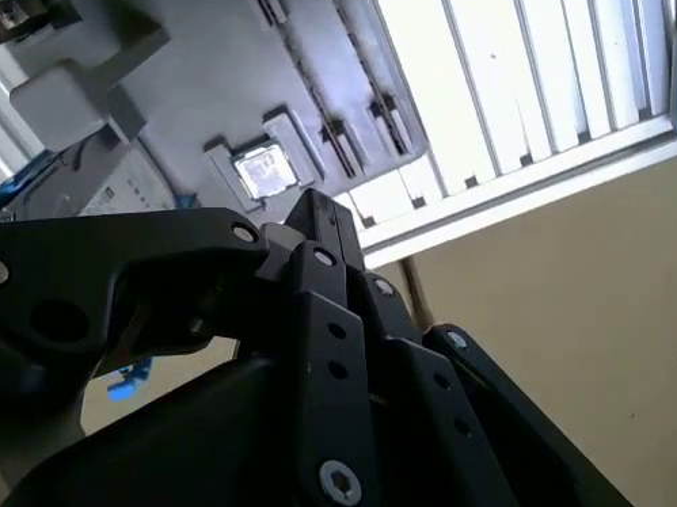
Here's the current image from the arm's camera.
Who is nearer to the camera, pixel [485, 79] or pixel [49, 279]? pixel [49, 279]
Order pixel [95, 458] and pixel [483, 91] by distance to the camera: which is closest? pixel [95, 458]
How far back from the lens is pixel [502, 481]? around 7.6 centimetres
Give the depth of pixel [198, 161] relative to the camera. around 36.1 centimetres
